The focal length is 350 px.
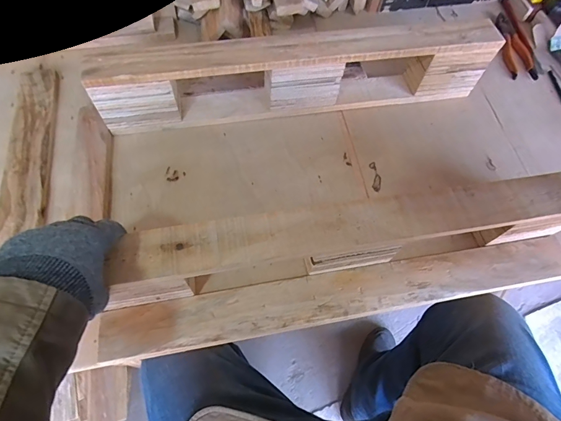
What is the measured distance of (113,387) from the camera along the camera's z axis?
83.0cm

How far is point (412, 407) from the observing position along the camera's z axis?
0.419 metres

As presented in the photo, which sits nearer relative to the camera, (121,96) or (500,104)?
(121,96)

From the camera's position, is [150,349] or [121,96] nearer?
[150,349]

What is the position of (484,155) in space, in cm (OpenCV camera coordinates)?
(35.9, -9.6, 61.3)

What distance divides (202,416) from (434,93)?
0.639 m

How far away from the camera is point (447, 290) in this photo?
47.7 cm

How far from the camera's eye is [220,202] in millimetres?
540

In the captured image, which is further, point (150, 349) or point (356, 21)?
point (356, 21)

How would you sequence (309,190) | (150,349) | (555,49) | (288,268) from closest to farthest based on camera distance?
(150,349) → (288,268) → (309,190) → (555,49)

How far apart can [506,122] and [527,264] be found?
11.36 inches

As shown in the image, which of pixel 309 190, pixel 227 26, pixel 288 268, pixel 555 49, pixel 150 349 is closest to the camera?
pixel 150 349

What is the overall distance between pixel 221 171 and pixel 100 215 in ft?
0.612

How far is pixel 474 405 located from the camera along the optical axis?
46.5 centimetres

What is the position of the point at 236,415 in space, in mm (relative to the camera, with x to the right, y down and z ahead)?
(-53, 251, 426)

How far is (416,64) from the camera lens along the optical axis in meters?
0.610

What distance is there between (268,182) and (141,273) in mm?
254

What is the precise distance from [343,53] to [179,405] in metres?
0.551

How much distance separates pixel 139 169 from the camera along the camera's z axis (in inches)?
21.73

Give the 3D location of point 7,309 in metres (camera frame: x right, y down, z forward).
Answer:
(-0.185, 0.067, 0.235)

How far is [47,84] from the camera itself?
0.603 metres

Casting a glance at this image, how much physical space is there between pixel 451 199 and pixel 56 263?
0.435m

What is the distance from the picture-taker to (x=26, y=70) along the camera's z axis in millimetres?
619
